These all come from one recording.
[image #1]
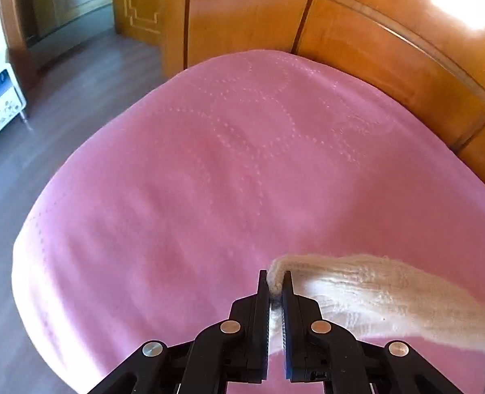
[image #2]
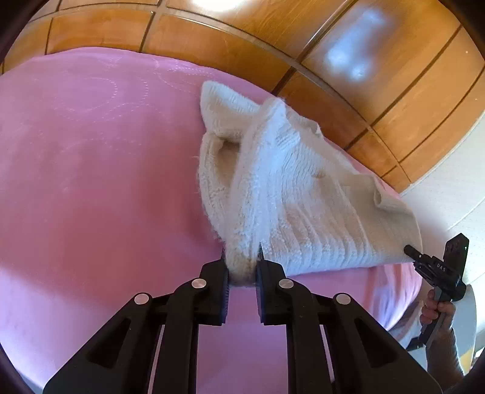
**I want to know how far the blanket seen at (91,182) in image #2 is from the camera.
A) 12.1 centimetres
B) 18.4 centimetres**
A) 12.1 centimetres

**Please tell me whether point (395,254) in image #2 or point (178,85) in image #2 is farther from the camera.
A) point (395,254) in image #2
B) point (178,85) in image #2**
B) point (178,85) in image #2

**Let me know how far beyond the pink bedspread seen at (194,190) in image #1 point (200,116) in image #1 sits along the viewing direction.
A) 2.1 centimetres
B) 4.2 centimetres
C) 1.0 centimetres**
B) 4.2 centimetres

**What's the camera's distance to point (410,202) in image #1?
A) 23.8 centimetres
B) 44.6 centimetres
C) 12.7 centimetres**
A) 23.8 centimetres

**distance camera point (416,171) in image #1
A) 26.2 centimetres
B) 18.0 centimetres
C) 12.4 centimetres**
A) 26.2 centimetres

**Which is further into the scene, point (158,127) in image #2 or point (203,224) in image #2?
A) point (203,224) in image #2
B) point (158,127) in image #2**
B) point (158,127) in image #2

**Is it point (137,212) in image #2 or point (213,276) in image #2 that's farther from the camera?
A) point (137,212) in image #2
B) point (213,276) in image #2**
A) point (137,212) in image #2

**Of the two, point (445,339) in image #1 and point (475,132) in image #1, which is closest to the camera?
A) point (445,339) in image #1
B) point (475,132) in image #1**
A) point (445,339) in image #1

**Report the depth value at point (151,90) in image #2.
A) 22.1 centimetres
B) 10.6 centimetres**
A) 22.1 centimetres

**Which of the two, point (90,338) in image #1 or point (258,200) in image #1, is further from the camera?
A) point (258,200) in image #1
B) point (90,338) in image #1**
A) point (258,200) in image #1

